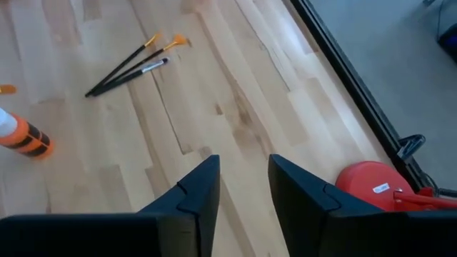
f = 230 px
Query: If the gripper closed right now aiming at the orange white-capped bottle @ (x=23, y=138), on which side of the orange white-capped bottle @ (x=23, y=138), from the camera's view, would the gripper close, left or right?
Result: right
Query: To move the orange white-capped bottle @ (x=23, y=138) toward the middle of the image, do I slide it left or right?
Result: right
